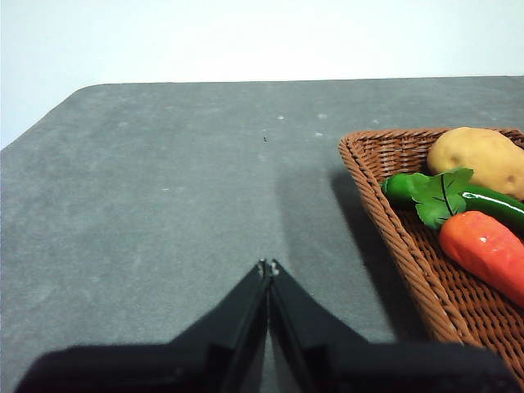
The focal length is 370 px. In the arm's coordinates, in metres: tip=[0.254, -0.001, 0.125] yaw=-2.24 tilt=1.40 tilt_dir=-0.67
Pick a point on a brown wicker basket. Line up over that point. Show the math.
Brown wicker basket: pixel (392, 221)
Where the gripper would land: below the picture
Offset right in the picture ≈ 0.084 m
Offset up in the picture ≈ 0.106 m
Picture right, in the arm's axes = (cos(yaw), sin(yaw)) = (cos(-2.24), sin(-2.24)) = (-0.620, -0.784)
Picture up, in the arm's axes = (-sin(yaw), cos(yaw)) = (0.784, -0.620)
Move = offset right × picture right + offset up × picture up = 0.084 × (-0.620, -0.784) + 0.106 × (0.784, -0.620) = (0.031, -0.132) m
Target = tip + move = (0.254, -0.001) + (0.031, -0.132) = (0.285, -0.133) m
Length of the move = √(0.031² + (-0.132)²) = 0.136 m
Lined up already (within 0.02 m)? 0.136 ≥ 0.02, so no
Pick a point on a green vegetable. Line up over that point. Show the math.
Green vegetable: pixel (490, 204)
Where the gripper would land: below the picture
Offset right in the picture ≈ 0.187 m
Offset up in the picture ≈ 0.167 m
Picture right, in the arm's axes = (cos(yaw), sin(yaw)) = (cos(-2.24), sin(-2.24)) = (-0.620, -0.784)
Picture up, in the arm's axes = (-sin(yaw), cos(yaw)) = (0.784, -0.620)
Move = offset right × picture right + offset up × picture up = 0.187 × (-0.620, -0.784) + 0.167 × (0.784, -0.620) = (0.015, -0.250) m
Target = tip + move = (0.254, -0.001) + (0.015, -0.250) = (0.269, -0.251) m
Length of the move = √(0.015² + (-0.250)²) = 0.250 m
Lined up already (within 0.02 m)? 0.250 ≥ 0.02, so no
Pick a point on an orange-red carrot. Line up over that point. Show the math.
Orange-red carrot: pixel (485, 251)
Where the gripper would land: below the picture
Offset right in the picture ≈ 0.148 m
Offset up in the picture ≈ 0.099 m
Picture right, in the arm's axes = (cos(yaw), sin(yaw)) = (cos(-2.24), sin(-2.24)) = (-0.620, -0.784)
Picture up, in the arm's axes = (-sin(yaw), cos(yaw)) = (0.784, -0.620)
Move = offset right × picture right + offset up × picture up = 0.148 × (-0.620, -0.784) + 0.099 × (0.784, -0.620) = (-0.014, -0.177) m
Target = tip + move = (0.254, -0.001) + (-0.014, -0.177) = (0.240, -0.178) m
Length of the move = √((-0.014)² + (-0.177)²) = 0.178 m
Lined up already (within 0.02 m)? 0.178 ≥ 0.02, so no
